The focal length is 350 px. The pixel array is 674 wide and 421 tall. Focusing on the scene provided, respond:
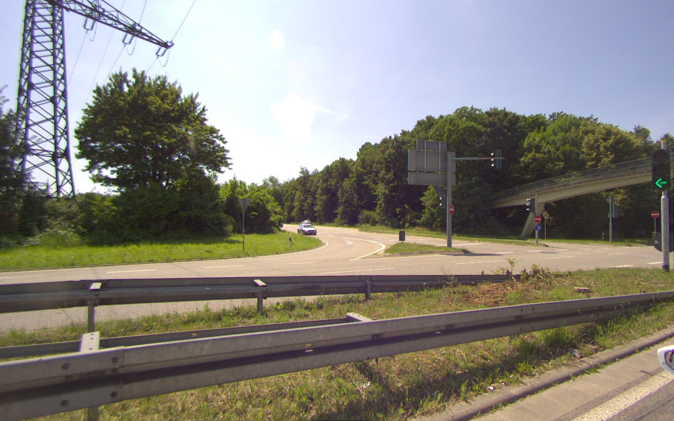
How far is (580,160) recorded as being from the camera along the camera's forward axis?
4949cm

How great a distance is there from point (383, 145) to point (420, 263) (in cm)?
6581

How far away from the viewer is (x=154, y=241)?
18.7 metres

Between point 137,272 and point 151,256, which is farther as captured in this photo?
point 151,256

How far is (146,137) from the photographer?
2509 centimetres

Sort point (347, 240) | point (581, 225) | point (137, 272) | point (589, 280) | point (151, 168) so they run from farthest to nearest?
1. point (581, 225)
2. point (347, 240)
3. point (151, 168)
4. point (137, 272)
5. point (589, 280)

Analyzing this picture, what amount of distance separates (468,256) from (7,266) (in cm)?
1729

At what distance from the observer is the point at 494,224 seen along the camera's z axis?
155 feet

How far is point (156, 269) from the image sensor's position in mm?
10998

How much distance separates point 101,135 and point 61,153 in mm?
3065

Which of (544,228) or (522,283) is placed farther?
(544,228)

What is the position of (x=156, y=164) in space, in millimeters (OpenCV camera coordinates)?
(-12103, -3116, 22885)

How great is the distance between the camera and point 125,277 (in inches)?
377

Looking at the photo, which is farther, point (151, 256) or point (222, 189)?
point (222, 189)

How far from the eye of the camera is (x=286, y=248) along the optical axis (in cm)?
2143

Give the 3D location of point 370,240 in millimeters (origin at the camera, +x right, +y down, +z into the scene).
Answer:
(2786, 2357, 31230)

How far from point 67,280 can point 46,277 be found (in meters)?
1.11

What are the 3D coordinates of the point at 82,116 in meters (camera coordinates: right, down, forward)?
(-17.62, -6.36, 23.71)

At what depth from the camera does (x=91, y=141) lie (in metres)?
25.7

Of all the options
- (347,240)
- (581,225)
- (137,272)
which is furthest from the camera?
(581,225)

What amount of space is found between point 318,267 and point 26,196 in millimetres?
18211

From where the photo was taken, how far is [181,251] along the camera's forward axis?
15.7m

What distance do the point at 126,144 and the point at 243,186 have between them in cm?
1222
